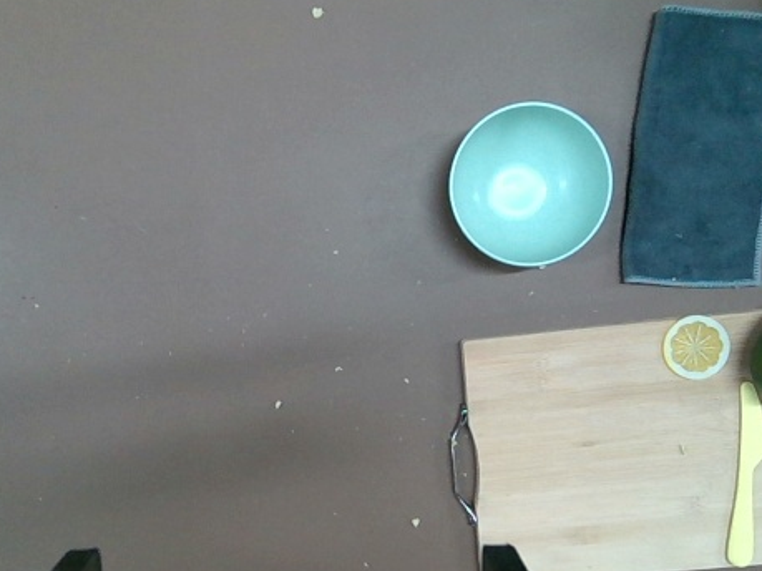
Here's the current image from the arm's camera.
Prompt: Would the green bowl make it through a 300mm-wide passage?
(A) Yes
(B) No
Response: A

